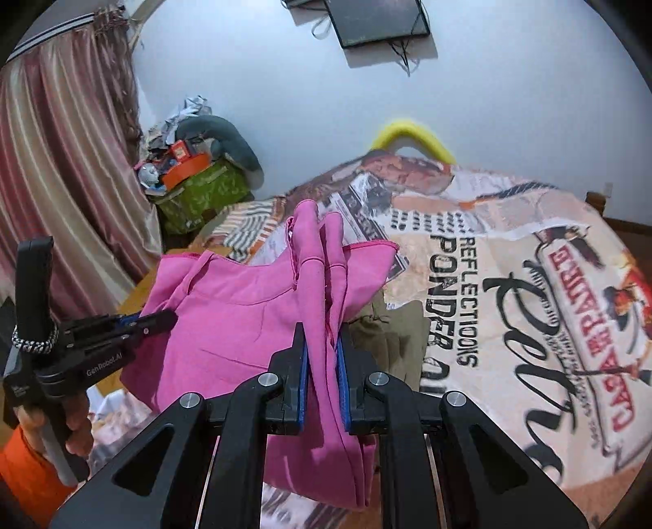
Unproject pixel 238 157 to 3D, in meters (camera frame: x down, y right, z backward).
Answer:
(-0.664, -0.476, -1.330)

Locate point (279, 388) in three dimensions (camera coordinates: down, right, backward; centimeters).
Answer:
(3.8, -1.3, -7.4)

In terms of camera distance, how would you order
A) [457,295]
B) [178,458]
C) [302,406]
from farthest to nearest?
[457,295]
[302,406]
[178,458]

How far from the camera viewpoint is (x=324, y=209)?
0.47m

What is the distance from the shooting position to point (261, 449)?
52 millimetres

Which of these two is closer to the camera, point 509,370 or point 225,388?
point 225,388

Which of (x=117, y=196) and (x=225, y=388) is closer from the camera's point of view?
(x=225, y=388)

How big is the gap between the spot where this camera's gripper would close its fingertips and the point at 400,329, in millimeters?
136

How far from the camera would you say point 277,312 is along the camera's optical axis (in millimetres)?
164

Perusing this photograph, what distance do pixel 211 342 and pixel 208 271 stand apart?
0.284ft

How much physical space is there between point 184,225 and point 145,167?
56.3 cm

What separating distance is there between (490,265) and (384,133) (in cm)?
101.2

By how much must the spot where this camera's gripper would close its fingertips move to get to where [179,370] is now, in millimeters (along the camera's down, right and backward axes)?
(43, -112, -38)

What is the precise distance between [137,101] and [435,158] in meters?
2.12

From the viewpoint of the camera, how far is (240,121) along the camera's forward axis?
126.9 centimetres

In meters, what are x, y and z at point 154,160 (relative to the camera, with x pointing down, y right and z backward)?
(-0.766, -1.147, -1.365)

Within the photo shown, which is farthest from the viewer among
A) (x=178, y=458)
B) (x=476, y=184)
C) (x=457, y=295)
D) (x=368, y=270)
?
(x=476, y=184)

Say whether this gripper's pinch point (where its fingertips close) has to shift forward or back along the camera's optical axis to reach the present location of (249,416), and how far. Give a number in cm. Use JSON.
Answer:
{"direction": "back", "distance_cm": 7.0}

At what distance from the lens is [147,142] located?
4.251 ft

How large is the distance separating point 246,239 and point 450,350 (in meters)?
0.68

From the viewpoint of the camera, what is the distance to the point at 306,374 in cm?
8.5

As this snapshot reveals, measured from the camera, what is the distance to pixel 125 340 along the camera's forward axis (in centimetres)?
13.9

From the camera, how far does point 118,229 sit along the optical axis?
3.905ft

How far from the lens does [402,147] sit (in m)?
1.07

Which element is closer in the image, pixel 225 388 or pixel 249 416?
pixel 249 416

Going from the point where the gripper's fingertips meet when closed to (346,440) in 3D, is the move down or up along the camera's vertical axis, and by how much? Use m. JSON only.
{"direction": "down", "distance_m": 0.030}

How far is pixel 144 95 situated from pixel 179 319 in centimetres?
218.5
